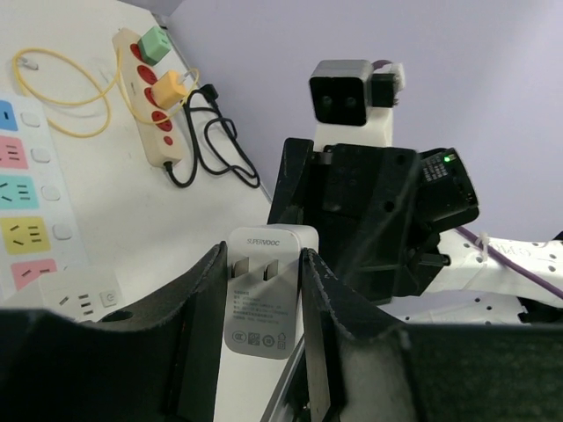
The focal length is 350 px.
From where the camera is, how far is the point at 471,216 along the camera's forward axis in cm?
30.8

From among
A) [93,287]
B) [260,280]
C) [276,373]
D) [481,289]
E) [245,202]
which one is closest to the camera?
[260,280]

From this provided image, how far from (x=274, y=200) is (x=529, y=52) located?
0.606 metres

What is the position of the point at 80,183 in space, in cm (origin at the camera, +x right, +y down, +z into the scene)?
(-23.3, -3.5, 39.8)

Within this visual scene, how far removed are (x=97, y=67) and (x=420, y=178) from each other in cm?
48.4

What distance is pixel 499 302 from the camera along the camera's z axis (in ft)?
1.488

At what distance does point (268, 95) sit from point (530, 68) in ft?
1.594

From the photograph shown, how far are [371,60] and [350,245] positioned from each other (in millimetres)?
581

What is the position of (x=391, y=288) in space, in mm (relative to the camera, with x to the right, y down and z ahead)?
(74, 50, 228)

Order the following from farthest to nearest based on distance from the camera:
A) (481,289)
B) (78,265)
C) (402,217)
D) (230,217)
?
(230,217), (481,289), (78,265), (402,217)

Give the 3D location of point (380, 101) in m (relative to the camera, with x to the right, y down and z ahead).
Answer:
(0.071, -0.079, 0.243)

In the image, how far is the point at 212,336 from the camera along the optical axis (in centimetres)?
10.8

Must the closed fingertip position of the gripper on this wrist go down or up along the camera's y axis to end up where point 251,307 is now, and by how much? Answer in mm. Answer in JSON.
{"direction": "down", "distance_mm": 22}

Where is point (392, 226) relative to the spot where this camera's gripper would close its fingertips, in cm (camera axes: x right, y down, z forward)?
(7.9, -0.9, 7.4)

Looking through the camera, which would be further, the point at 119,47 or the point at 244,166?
the point at 244,166

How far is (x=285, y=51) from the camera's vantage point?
0.715 metres

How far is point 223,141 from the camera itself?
709mm

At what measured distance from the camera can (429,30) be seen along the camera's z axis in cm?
61.8

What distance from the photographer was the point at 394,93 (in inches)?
9.28

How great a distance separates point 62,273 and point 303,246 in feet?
0.661

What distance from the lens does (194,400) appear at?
0.287 feet

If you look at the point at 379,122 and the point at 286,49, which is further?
the point at 286,49

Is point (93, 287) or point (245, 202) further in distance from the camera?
point (245, 202)

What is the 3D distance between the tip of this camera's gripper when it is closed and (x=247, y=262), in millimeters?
10

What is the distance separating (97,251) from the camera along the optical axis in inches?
14.86

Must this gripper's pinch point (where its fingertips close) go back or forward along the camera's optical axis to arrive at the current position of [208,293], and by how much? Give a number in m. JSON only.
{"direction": "back", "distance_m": 0.047}

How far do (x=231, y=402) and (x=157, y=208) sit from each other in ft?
0.900
